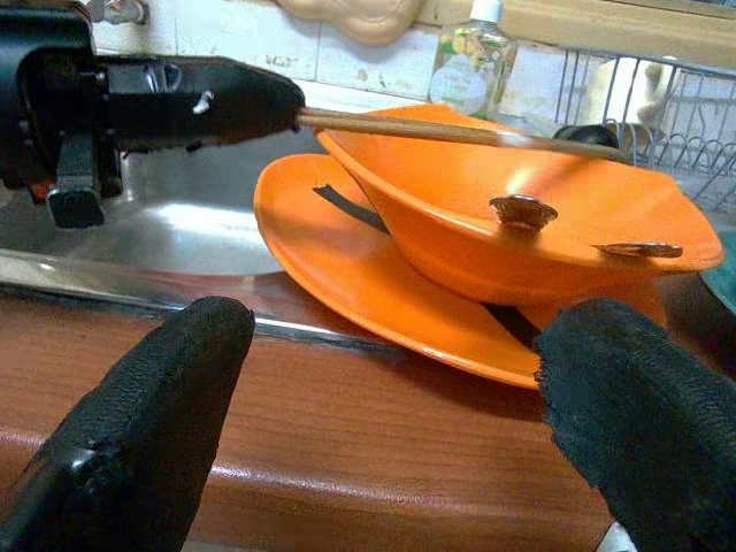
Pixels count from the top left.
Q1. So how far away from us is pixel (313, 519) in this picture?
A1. 5.3 inches

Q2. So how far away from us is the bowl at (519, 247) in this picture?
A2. 5.9 inches

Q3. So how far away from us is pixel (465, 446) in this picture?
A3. 6.1 inches

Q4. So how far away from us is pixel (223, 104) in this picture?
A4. 6.5 inches

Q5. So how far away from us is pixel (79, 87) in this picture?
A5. 5.8 inches

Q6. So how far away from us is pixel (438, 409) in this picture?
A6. 6.6 inches

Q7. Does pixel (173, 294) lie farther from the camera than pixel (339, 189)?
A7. no

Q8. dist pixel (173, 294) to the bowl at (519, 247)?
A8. 5.5 inches

